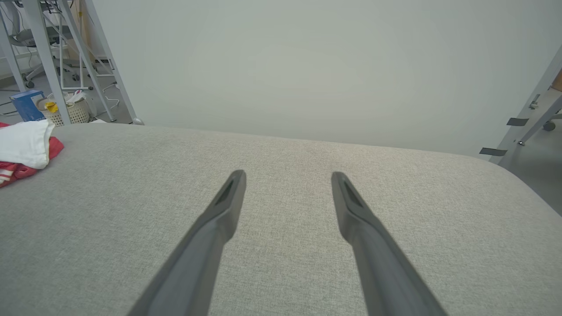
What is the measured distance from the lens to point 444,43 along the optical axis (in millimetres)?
428

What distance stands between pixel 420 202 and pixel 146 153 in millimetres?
434

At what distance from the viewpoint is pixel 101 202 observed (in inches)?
10.96

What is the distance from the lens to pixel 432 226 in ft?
0.835

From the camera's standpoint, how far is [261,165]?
343 mm

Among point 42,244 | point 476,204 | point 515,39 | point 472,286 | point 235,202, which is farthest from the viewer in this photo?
point 515,39

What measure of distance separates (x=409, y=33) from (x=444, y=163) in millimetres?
274

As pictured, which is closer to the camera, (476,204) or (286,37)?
(476,204)

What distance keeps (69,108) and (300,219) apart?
4.932ft

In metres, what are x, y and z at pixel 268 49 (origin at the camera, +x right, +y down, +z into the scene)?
(-0.029, -0.263, 0.524)

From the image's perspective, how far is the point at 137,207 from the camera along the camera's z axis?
0.270 m

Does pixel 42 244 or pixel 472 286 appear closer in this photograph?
pixel 472 286

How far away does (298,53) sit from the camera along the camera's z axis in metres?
0.512

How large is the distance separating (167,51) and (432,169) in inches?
27.11

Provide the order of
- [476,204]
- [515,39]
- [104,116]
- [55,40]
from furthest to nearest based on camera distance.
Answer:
[55,40] > [104,116] > [515,39] > [476,204]

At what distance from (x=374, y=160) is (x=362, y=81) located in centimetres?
23.8

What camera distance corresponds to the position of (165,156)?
365mm

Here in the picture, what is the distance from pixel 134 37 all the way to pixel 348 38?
0.578 m

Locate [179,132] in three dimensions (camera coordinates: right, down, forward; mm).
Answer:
(-208, -51, 449)

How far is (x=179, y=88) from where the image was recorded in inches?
25.65

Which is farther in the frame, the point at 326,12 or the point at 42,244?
the point at 326,12

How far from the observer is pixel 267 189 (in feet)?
0.974

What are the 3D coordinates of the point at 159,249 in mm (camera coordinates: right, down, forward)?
(-128, 97, 227)
